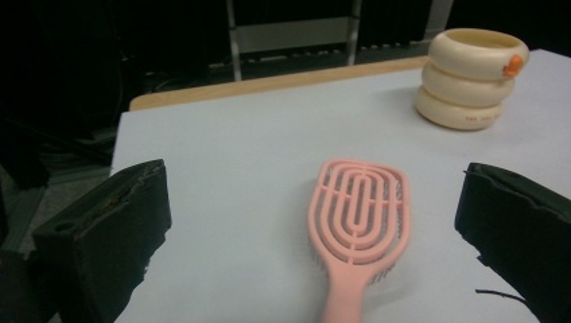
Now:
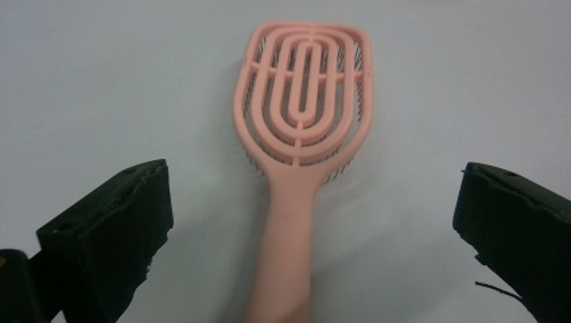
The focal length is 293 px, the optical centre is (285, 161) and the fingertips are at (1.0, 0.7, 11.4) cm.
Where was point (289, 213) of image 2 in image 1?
[344, 299]
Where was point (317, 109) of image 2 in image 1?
[367, 224]
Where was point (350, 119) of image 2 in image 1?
[392, 235]
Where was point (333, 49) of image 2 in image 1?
[380, 182]
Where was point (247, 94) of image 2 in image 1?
[317, 207]
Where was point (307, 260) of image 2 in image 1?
out of view
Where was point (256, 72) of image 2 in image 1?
[324, 192]
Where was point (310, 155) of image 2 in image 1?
[361, 257]
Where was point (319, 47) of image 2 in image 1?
[370, 180]
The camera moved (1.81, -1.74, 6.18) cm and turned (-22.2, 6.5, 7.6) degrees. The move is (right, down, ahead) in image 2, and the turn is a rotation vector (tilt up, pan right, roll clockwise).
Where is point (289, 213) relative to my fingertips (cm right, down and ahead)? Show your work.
In image 1: (344, 299)
Lens distortion: small
With the camera's turn undone = (344, 299) rotated by (22.2, -6.5, -7.6) degrees = (315, 170)
Shift in y = 170 - 213 = -43 px
Pixels from centre = 170 - 161 = 9 px
Depth = (focal length · move down - pixels from centre · move ahead) / shift = (293 · (-1.74) - 9 · 6.18) / (-43) = (-509.82 - 55.62) / (-43) = -565.44 / (-43) = 13.1 cm
Right of the camera = (x - centre x) · depth / focal length = (289 - 285) · 13.1 / 293 = 0.2 cm
Down from the camera = (y - centre y) · depth / focal length = (213 - 161) · 13.1 / 293 = 2.3 cm
From the fingertips = (right, down, depth) - fingertips = (0.2, 2.3, 13.1) - (1.0, 0.7, 11.4) = (-0.8, 1.6, 1.7) cm
Between the fingers? no
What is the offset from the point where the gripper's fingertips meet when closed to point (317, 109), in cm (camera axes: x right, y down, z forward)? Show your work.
In image 1: (367, 224)
Lens distortion: small
With the camera's turn undone = (367, 224) rotated by (22.2, -6.5, -7.6) degrees = (332, 100)
Shift in x = 332 - 317 = 15 px
Pixels from centre = 332 - 285 = 47 px
Depth = (focal length · move right - pixels from centre · move ahead) / shift = (293 · 1.81 - 47 · 6.18) / 15 = (530.33 - 290.46) / 15 = 239.87 / 15 = 16.0 cm
Right of the camera = (x - centre x) · depth / focal length = (317 - 285) · 16.0 / 293 = 1.7 cm
Down from the camera = (y - centre y) · depth / focal length = (109 - 161) · 16.0 / 293 = -2.8 cm
From the fingertips = (right, down, depth) - fingertips = (1.7, -2.8, 16.0) - (1.0, 0.7, 11.4) = (0.7, -3.5, 4.6) cm
Between the fingers? no
